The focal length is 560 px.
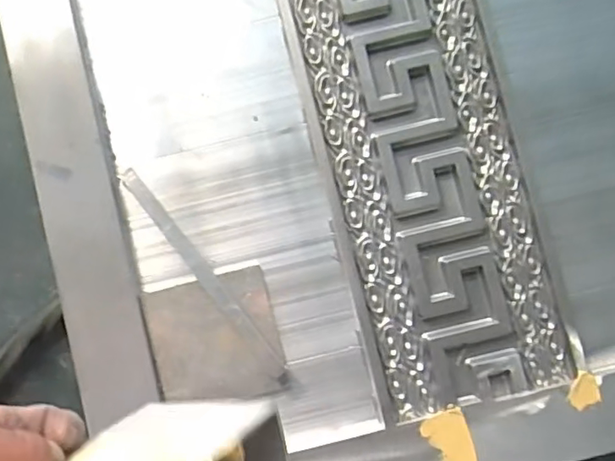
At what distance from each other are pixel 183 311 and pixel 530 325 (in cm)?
32.3

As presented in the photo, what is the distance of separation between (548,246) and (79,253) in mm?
433

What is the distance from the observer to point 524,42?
553mm

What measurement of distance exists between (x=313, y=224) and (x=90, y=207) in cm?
21.1

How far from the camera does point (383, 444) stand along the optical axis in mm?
525

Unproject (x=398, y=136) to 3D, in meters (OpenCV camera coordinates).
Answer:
(0.085, -0.089, 0.537)

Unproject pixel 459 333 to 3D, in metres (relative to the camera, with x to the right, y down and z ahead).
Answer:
(0.140, 0.095, 0.530)

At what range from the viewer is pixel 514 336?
0.534m

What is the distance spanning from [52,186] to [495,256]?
16.43 inches

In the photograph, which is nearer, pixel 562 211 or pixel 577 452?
pixel 577 452

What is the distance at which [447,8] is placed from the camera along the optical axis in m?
0.543

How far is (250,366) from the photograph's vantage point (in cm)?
52.4

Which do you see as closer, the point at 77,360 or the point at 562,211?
the point at 77,360

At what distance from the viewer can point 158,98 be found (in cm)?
53.8

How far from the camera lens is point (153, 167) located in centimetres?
53.5

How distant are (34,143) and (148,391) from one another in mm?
256

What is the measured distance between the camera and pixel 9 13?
51.1 centimetres

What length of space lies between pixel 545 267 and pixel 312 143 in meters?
0.244

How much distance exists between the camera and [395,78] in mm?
536

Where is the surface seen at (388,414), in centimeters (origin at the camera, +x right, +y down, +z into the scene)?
(7.4, 17.0, 52.6)
